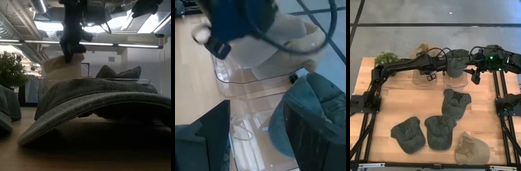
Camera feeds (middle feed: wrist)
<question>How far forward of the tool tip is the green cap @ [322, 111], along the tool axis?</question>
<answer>180 mm</answer>
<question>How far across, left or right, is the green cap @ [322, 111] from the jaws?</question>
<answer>right: 155 mm</answer>
